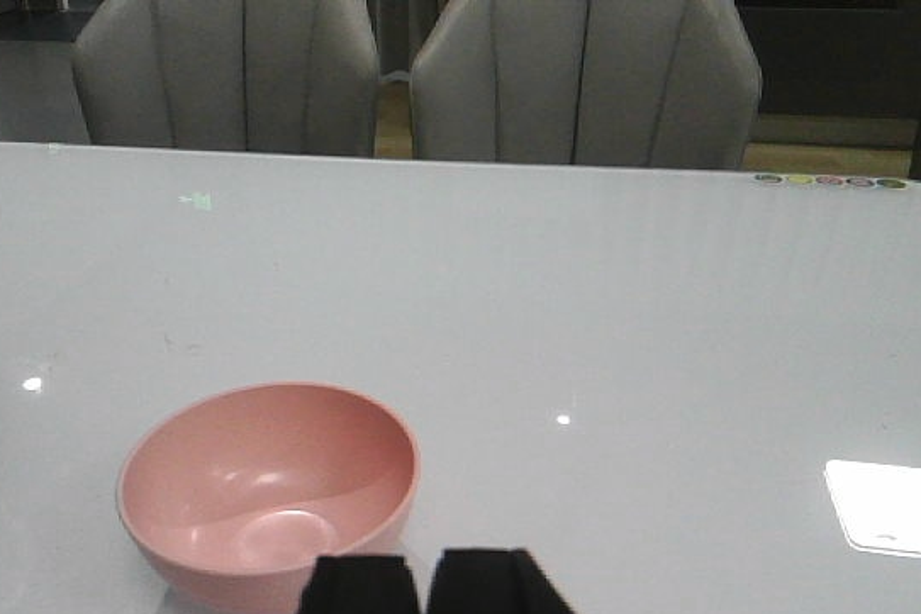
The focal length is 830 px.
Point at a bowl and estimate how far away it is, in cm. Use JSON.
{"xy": [263, 479], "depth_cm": 42.5}
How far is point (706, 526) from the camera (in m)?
0.424
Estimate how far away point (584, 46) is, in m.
1.216
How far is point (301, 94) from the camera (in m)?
1.310
